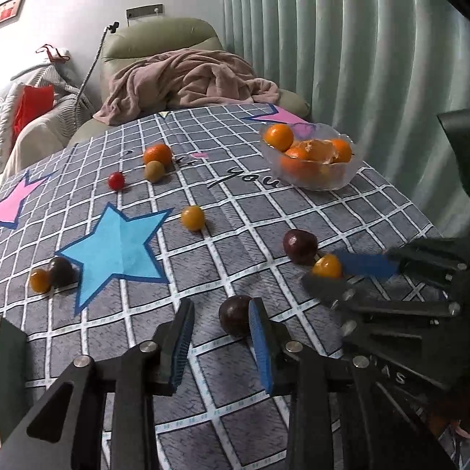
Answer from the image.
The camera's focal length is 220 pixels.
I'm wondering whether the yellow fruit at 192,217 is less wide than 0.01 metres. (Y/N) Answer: N
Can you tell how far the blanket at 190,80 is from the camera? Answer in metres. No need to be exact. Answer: 0.67 metres
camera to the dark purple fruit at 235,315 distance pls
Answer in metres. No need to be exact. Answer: 0.13 metres
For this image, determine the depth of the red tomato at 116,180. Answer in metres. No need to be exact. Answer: 0.24 metres
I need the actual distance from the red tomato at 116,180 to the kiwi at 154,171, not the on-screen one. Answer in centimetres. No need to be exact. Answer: 5 centimetres
